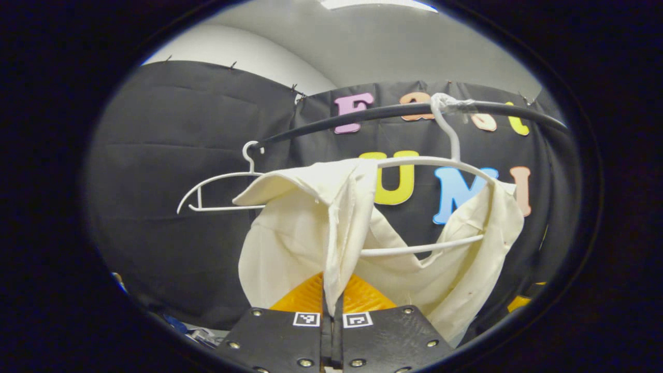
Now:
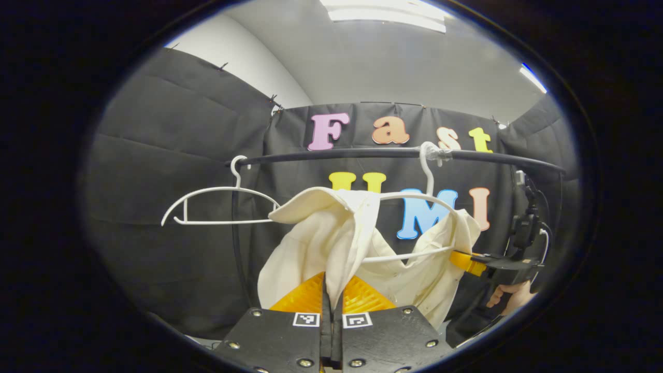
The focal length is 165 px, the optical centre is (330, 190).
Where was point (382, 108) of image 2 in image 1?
[405, 85]
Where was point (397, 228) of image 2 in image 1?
[434, 211]
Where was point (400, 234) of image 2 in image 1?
[436, 218]
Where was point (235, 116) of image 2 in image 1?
[256, 109]
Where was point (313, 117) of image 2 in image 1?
[336, 100]
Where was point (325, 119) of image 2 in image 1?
[348, 101]
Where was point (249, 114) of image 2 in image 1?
[271, 104]
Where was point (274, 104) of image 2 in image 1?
[296, 93]
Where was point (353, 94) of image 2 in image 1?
[377, 76]
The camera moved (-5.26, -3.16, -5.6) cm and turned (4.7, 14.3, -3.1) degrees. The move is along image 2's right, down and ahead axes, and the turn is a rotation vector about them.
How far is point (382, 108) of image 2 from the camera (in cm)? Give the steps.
In image 1: (405, 85)
Lens distortion: too large to triangulate
Depth ≈ 95.5 cm
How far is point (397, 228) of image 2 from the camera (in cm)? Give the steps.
In image 1: (434, 211)
Lens distortion: too large to triangulate
Depth ≈ 83.4 cm
